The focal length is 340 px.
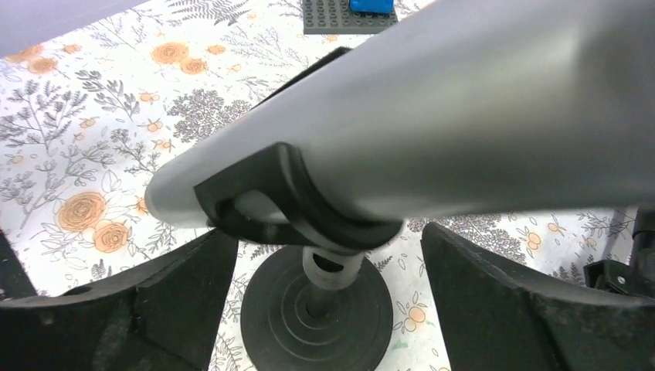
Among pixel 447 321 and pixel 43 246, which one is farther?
pixel 43 246

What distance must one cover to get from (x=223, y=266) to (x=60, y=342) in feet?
0.254

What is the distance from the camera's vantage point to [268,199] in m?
0.073

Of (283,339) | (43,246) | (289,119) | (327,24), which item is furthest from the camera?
(327,24)

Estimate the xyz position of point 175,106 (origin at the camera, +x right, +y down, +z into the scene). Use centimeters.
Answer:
(-16.8, -9.0, 36.0)

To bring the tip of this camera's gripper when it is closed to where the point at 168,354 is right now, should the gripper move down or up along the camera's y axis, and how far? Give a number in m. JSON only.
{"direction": "down", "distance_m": 0.026}

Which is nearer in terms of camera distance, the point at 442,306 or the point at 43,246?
the point at 442,306

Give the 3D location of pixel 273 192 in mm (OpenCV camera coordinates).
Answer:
(-11, 1, 67)

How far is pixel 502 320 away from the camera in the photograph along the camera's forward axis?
0.080 metres

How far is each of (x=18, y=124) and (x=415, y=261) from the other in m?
0.414

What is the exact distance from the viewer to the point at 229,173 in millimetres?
77

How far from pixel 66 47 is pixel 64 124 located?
0.435 ft

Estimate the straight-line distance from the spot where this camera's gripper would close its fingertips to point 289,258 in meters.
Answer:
0.124

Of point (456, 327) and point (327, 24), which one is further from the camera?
point (327, 24)

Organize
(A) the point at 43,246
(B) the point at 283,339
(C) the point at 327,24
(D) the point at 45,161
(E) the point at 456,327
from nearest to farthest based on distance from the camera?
(E) the point at 456,327, (B) the point at 283,339, (A) the point at 43,246, (D) the point at 45,161, (C) the point at 327,24

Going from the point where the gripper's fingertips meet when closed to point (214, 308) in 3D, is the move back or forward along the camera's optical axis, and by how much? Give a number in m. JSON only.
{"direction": "back", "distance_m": 0.028}

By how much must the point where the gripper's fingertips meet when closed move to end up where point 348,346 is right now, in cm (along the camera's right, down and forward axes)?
(1.3, 9.2, 8.4)

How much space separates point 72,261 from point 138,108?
171 mm

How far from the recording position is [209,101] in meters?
0.365

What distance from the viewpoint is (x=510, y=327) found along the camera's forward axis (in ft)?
0.251

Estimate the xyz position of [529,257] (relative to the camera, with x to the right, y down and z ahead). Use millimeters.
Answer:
(172, 59, 287)

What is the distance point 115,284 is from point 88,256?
0.240 m

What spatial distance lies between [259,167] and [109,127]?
1.153 ft

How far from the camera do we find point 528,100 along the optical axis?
1.60 inches

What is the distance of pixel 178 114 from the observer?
0.354m

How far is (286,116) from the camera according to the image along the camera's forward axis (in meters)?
0.068

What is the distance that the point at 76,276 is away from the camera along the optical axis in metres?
0.261
